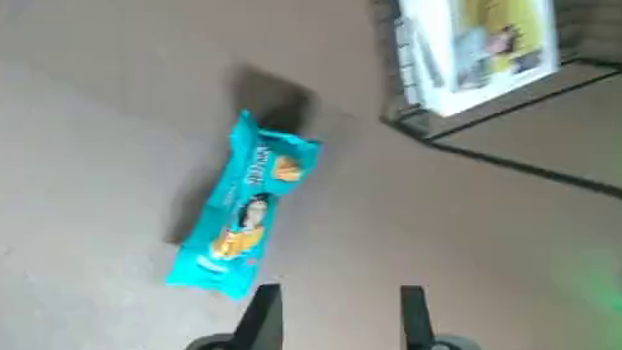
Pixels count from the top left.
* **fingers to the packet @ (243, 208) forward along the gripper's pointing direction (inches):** 5.2
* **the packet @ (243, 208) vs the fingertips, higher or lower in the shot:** higher
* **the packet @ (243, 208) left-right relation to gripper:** left
